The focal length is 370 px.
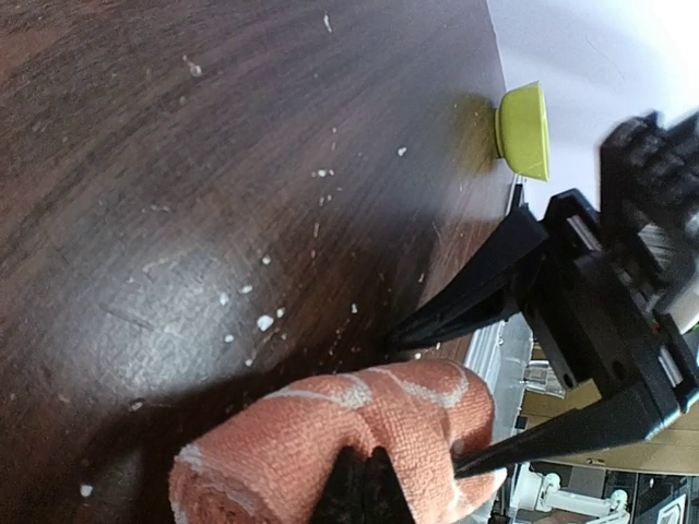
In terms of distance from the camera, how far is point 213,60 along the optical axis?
0.240 feet

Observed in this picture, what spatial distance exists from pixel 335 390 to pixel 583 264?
9.8cm

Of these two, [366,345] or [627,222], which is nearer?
[627,222]

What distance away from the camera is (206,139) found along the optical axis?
0.247 feet

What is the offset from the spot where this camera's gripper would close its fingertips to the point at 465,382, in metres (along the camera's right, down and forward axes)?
(0.040, -0.011, 0.041)

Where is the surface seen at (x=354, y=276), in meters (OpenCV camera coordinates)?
(-0.002, 0.001, 0.133)

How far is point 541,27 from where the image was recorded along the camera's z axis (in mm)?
382

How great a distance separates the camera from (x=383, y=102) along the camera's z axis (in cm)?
14.4

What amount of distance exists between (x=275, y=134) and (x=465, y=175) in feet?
0.613

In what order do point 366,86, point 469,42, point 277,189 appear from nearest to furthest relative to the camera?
point 277,189
point 366,86
point 469,42

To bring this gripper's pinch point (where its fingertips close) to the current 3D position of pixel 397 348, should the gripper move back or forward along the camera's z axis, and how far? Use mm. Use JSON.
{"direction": "forward", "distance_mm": 57}

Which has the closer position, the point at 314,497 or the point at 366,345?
the point at 314,497

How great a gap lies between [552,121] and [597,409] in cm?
50.2

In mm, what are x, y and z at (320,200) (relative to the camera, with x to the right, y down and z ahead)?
(-12, -23, 113)

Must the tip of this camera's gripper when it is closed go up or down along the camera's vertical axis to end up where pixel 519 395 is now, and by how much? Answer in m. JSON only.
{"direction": "down", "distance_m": 0.197}

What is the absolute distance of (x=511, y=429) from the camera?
0.631m

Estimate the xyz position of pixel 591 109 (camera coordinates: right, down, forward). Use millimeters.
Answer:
(339, -239, 427)

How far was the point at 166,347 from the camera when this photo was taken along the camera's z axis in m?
0.070

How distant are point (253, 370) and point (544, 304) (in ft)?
0.437

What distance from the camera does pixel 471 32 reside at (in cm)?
27.7

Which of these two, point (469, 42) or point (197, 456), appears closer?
point (197, 456)

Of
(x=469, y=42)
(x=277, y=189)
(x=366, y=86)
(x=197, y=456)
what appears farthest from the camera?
(x=469, y=42)

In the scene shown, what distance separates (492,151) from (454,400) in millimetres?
281

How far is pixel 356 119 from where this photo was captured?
12.7cm

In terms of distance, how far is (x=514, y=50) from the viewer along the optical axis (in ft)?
1.372

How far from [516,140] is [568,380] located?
262mm

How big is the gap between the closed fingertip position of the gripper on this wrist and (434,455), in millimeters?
22
